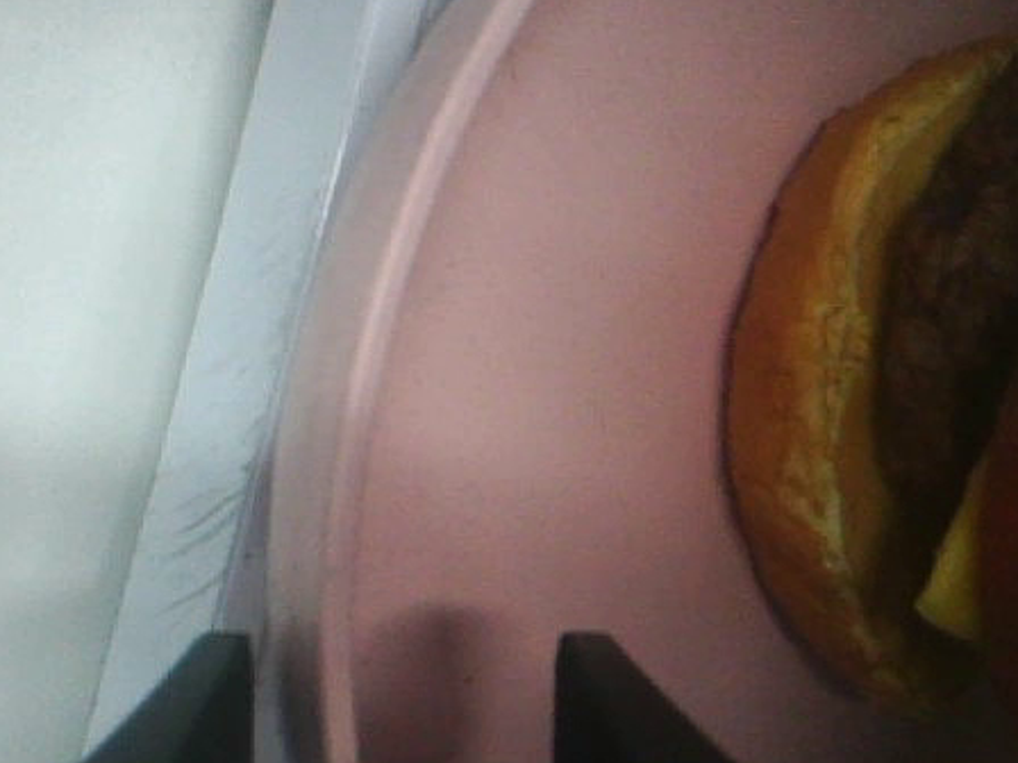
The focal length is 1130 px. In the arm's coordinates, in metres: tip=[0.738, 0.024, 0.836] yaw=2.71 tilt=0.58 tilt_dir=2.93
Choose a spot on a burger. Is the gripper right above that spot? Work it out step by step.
Burger: at (937, 393)
Spot straight below the gripper: (261, 601)
Gap right in the picture ~ 0.082 m
Gap up in the picture ~ 0.026 m
Picture right, in the arm's axes = (cos(yaw), sin(yaw)) = (cos(2.71), sin(2.71)) = (-0.908, 0.418)
Picture up, in the arm's axes = (-sin(yaw), cos(yaw)) = (-0.418, -0.908)
Move = gap right * picture right + gap up * picture up = 0.082 * (-0.908, 0.418) + 0.026 * (-0.418, -0.908) = (-0.085, 0.011) m
New position = tip + move = (0.738, 0.024) + (-0.085, 0.011) = (0.653, 0.035) m
Length of the move = sqrt((-0.085)**2 + 0.011**2) = 0.086 m
Lined up (within 0.02 m)? 0.086 >= 0.02, so no
